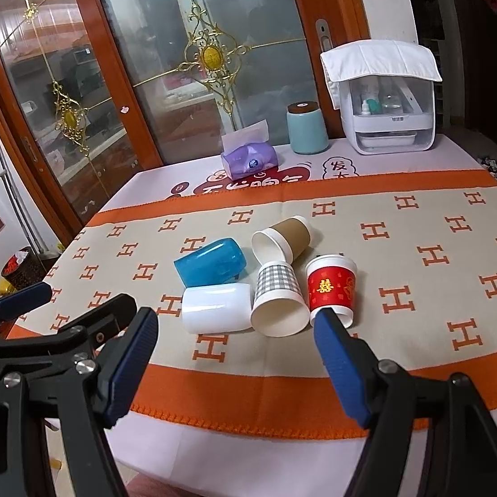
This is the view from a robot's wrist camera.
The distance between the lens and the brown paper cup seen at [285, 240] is 39.1 cm.
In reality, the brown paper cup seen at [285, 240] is 6.3 cm wide.
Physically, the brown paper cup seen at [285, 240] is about 9.4 cm in length.
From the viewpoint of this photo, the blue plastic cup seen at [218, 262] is 41.0 cm away.
